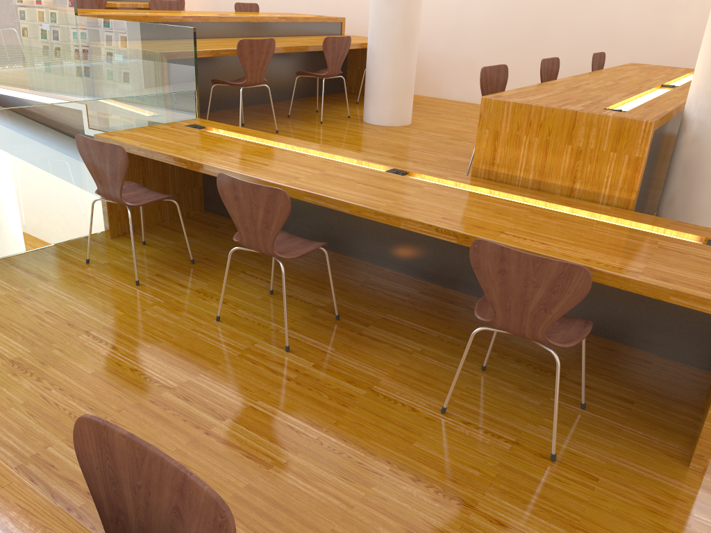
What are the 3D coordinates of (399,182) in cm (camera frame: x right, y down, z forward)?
(20, -39, 284)

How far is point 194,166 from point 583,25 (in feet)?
14.8

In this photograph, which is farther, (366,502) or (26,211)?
(26,211)

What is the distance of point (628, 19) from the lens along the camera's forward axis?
5.65 metres

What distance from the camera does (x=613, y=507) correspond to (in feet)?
6.14

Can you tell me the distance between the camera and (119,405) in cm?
219

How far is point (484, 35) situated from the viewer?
6435mm

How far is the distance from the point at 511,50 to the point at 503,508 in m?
5.49

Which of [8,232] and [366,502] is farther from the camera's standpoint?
[8,232]

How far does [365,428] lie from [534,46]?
5.21 meters

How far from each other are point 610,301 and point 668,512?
1.09 meters

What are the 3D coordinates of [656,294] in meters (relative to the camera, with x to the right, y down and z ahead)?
(0.95, 0.09, 1.94)

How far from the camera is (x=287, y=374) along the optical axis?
7.96ft

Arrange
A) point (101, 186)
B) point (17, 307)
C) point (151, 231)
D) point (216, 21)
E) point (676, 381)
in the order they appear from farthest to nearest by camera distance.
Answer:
point (216, 21), point (151, 231), point (101, 186), point (17, 307), point (676, 381)

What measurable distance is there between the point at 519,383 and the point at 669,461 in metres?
0.59

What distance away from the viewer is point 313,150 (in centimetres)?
332

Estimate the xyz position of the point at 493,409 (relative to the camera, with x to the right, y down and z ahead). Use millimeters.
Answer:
(512, 533, 2290)

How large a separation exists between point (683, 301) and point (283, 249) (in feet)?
4.99

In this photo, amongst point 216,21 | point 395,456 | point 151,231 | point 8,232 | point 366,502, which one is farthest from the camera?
point 216,21

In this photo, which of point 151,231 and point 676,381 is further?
point 151,231

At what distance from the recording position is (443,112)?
19.9 ft

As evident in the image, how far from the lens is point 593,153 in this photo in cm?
267

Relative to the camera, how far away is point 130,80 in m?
4.16
